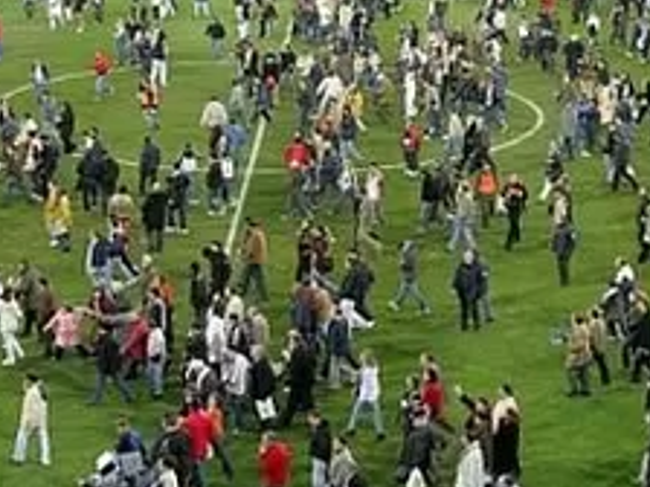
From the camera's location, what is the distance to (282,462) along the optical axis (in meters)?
24.5

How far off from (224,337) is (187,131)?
1742 cm

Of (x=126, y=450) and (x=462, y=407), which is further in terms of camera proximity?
(x=462, y=407)

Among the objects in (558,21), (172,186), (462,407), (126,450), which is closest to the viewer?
(126,450)

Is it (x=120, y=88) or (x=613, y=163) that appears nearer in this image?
(x=613, y=163)

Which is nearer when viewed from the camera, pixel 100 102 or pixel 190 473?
pixel 190 473

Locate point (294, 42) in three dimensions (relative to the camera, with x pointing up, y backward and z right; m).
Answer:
(4.99, -54.52, -0.76)

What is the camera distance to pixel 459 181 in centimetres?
3793

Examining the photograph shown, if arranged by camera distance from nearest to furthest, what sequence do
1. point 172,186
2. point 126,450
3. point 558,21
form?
point 126,450, point 172,186, point 558,21

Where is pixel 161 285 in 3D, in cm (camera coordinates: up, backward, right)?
(-57, -3007, -223)

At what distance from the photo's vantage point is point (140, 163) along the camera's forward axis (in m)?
40.4

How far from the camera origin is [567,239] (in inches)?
1365

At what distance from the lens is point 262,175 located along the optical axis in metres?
42.0

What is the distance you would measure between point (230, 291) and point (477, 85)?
14184 mm

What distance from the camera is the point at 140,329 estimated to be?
2935 centimetres

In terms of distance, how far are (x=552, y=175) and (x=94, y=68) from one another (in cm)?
1707

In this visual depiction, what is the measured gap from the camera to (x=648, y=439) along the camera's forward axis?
2812 centimetres

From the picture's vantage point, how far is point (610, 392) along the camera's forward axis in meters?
29.9

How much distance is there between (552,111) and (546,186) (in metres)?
9.11

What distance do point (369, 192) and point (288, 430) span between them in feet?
28.6

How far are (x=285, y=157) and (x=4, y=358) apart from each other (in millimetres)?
12643

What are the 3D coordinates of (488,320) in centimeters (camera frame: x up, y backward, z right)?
(-115, -3310, 246)

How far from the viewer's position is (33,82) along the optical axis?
158 ft
